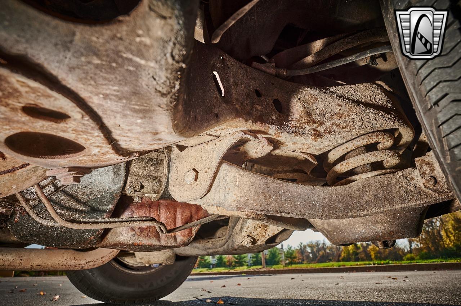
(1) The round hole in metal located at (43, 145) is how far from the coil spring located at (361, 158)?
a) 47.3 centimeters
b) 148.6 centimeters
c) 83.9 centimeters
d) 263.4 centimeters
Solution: a)
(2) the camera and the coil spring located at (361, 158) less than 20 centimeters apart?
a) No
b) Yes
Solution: a)
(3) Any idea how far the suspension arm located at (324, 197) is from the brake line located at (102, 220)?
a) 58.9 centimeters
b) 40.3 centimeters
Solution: b)
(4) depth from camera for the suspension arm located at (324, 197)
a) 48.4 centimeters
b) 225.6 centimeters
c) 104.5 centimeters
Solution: a)
